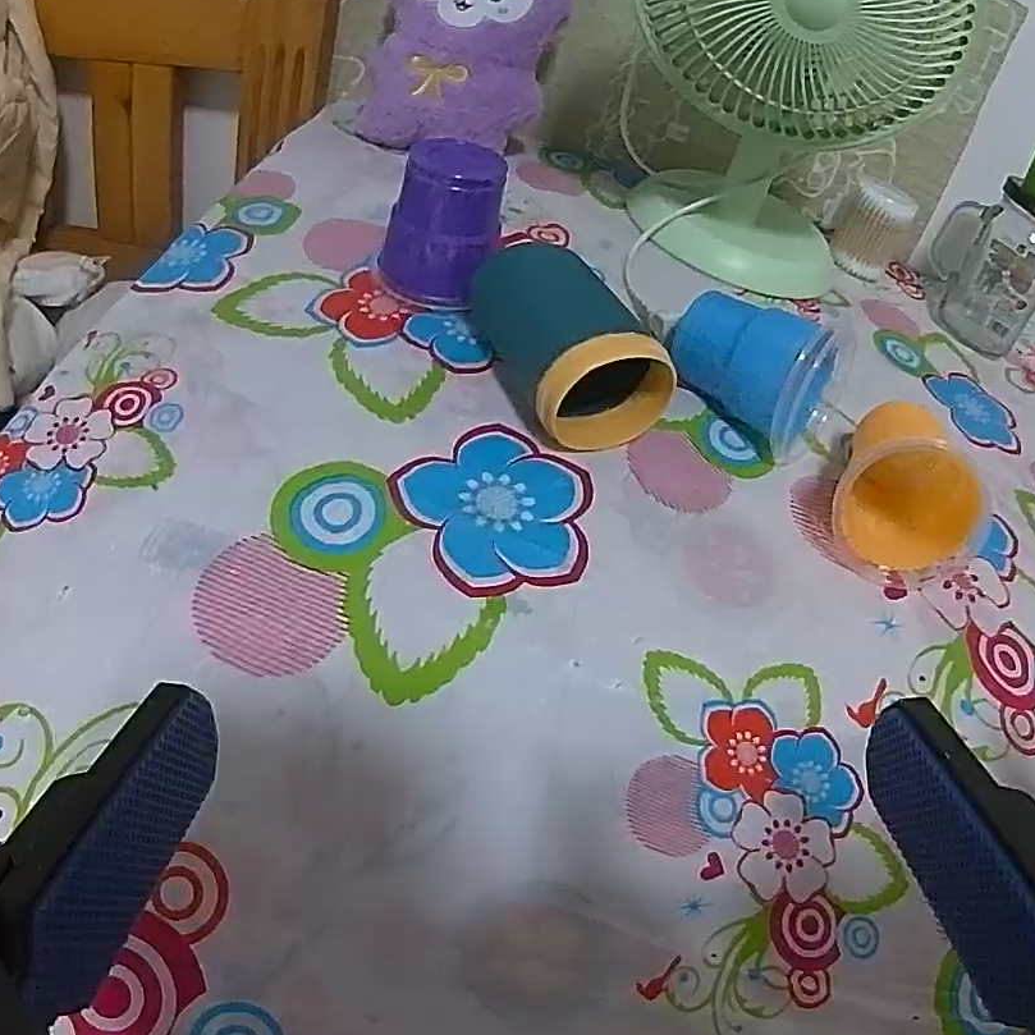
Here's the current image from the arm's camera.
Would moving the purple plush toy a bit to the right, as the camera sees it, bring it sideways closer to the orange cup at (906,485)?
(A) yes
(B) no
(A) yes

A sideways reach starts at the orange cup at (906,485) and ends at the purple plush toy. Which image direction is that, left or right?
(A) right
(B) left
(B) left

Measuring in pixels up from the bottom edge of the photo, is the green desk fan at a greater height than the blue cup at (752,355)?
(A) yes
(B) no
(A) yes

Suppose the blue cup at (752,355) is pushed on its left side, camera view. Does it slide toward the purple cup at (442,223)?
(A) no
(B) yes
(A) no

